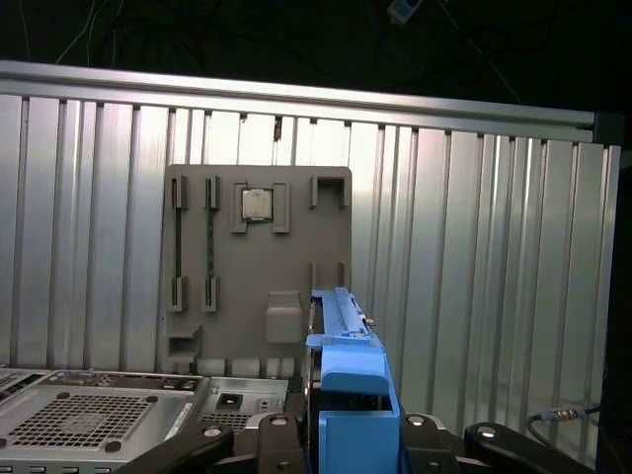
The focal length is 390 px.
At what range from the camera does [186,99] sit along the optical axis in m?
0.436

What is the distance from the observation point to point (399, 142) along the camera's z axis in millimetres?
453

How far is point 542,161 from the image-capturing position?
46.6cm

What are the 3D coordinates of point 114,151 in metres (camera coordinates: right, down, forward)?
(-0.225, -0.101, 0.432)

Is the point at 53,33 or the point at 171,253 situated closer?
the point at 171,253

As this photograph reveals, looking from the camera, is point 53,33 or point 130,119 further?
point 53,33

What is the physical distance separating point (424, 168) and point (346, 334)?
36.1cm

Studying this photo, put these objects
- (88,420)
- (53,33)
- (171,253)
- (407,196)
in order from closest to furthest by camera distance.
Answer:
(88,420), (171,253), (407,196), (53,33)

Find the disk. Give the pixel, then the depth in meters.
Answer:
[344, 341], 0.125 meters

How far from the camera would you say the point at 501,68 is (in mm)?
1288

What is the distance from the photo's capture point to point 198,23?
122.4 cm

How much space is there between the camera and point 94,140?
430 millimetres

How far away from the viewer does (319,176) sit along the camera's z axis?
405 mm

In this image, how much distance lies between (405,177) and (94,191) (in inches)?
13.87

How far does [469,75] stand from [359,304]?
1134 mm

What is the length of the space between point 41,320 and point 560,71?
157.3cm

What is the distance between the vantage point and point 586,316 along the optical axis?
18.56 inches

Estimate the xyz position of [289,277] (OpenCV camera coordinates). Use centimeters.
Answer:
(-2.9, 4.0, 43.8)
